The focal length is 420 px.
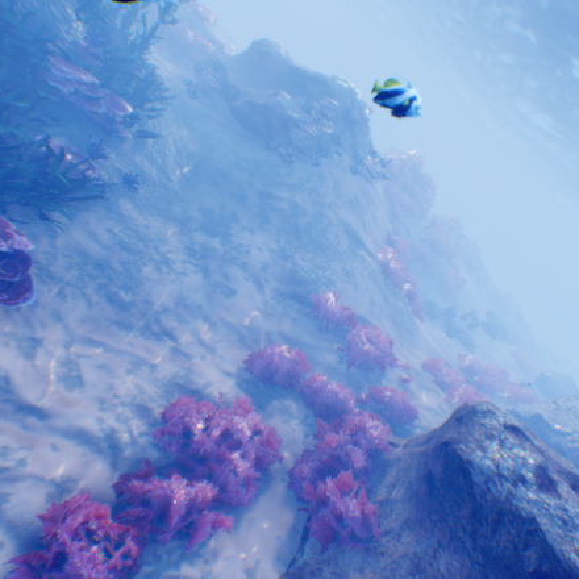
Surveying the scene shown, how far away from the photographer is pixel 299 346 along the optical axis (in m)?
11.4

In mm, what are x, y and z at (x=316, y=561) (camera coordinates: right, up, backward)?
(437, -4004, -6758)

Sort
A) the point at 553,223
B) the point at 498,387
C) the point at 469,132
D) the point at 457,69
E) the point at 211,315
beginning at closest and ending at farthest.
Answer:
the point at 211,315
the point at 498,387
the point at 457,69
the point at 469,132
the point at 553,223

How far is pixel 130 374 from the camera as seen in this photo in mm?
8317

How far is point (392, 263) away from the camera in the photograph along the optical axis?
1610 cm

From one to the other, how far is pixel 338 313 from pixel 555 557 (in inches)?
298

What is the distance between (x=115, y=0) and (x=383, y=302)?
44.8 ft

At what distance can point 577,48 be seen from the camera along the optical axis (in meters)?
17.0

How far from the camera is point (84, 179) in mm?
8595

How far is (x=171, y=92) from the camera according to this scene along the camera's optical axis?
15.1 m

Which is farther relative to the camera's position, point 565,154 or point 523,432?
point 565,154

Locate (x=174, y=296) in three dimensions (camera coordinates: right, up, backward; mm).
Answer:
(-2688, -111, -10251)

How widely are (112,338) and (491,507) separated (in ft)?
23.2

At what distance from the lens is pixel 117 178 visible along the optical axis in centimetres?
1052

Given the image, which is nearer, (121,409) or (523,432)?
(523,432)

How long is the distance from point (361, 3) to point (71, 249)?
53399 mm

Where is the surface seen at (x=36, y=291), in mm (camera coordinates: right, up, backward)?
(-4028, 17, -7078)

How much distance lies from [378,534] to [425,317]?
16527 millimetres

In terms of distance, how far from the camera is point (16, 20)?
840 cm

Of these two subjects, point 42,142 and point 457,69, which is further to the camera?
point 457,69

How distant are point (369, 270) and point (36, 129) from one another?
1081 centimetres

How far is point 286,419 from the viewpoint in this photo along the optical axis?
9.19 meters

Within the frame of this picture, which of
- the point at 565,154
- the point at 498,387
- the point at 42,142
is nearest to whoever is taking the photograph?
the point at 42,142
